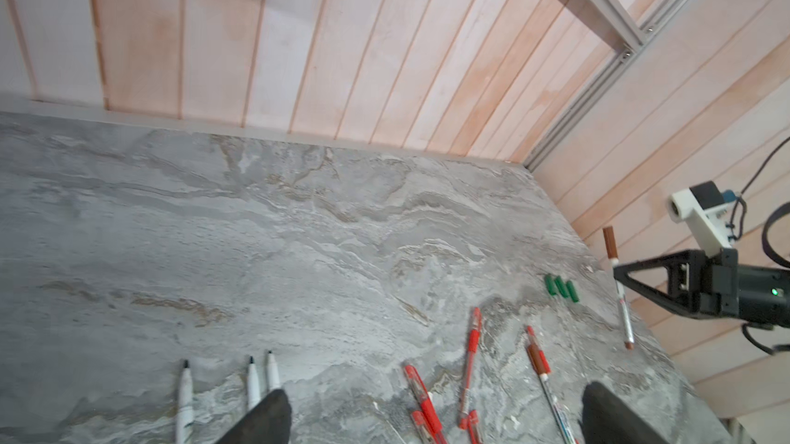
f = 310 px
Does the end effector need a leftward or rightward shift to align with the marker at (186, 383)? left
How far ahead along the tool axis is the marker at (186, 383) from the TCP? approx. 3.7 inches
